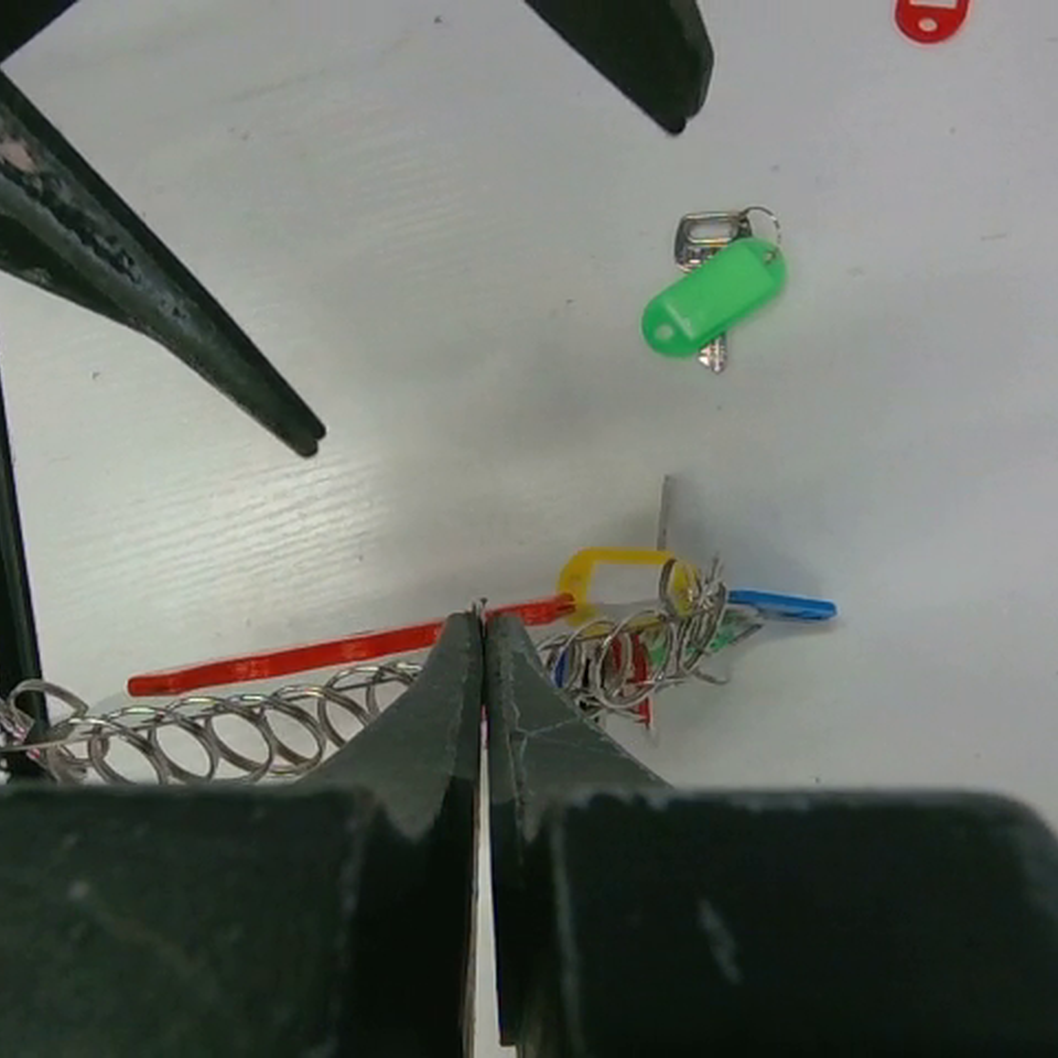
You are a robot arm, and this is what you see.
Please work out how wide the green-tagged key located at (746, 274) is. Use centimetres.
Roughly 2.1cm.
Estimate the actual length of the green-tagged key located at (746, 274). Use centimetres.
Roughly 4.8cm.
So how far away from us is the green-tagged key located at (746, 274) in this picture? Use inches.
Roughly 10.4in.
